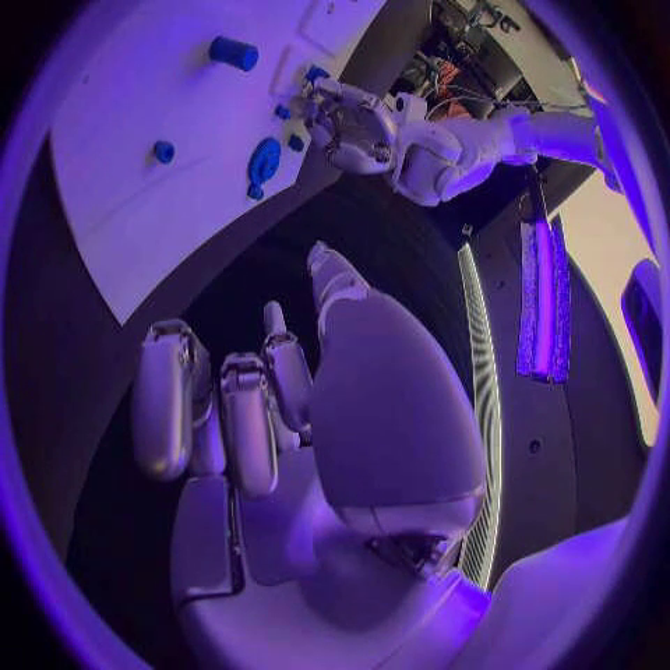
the spot at (168,300) z distance from camera	0.212 m
estimated depth of the spot at (478,231)	2.071 m
the spot at (179,201) depth	0.138 m
camera depth of the spot at (221,168)	0.165 m
measured depth of the spot at (246,182)	0.228 m
camera-to-spot at (475,208) distance	1.930 m
